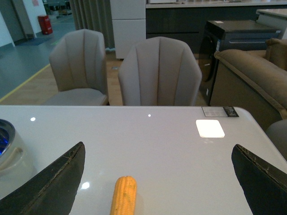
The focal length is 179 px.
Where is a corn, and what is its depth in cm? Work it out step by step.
Pixel: (124, 195)
Edge pixels: (113, 194), (136, 197)
Size in the image = √((136 - 113)² + (197 - 194)²) = 23 px
Real size ≈ 4.8 cm
Depth = focal length × real size / size in the image = 179 × 4.8 / 23 = 37.4 cm
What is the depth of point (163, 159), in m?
0.538
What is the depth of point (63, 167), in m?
0.077
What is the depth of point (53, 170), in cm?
7.5
